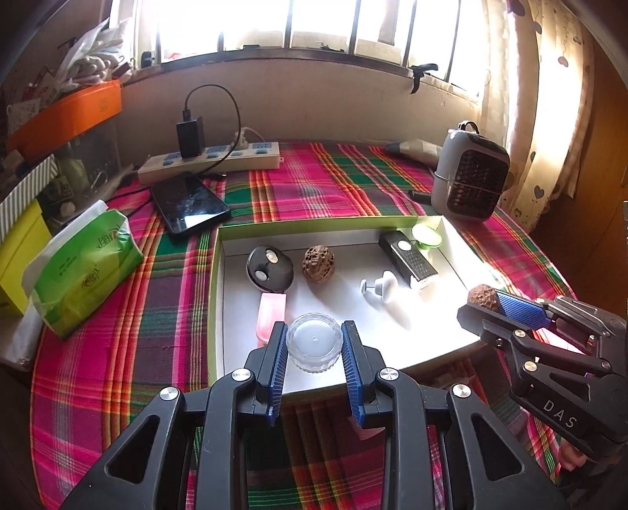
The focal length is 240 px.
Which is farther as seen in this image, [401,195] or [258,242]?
[401,195]

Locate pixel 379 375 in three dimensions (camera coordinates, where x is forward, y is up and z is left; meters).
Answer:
(0.076, -0.039, -0.023)

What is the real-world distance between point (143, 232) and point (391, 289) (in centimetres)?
31.0

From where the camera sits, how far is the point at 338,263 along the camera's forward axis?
10.27 inches

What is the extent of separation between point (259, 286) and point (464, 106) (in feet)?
2.798

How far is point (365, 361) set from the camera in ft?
0.283

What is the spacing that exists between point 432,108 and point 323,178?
50.1cm

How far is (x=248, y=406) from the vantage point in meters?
0.067

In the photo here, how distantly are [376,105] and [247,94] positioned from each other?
1.107ft

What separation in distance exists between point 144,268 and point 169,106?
1.395ft

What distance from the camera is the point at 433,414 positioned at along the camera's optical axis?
62mm

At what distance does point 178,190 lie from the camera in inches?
12.75

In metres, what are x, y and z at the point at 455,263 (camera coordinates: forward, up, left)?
(0.266, 0.003, -0.177)

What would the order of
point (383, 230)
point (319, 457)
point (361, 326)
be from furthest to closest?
point (383, 230) → point (361, 326) → point (319, 457)

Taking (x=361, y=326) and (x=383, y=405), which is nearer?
(x=383, y=405)

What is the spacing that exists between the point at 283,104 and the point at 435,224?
0.454m

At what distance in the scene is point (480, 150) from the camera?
0.275m

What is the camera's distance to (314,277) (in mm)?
231

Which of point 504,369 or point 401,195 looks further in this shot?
point 401,195

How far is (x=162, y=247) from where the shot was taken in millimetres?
247

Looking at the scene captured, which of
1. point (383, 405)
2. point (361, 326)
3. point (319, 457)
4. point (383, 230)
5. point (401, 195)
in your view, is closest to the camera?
point (383, 405)

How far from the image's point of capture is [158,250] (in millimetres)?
243

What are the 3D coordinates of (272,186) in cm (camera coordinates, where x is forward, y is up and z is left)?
(36.8, 12.6, 6.6)
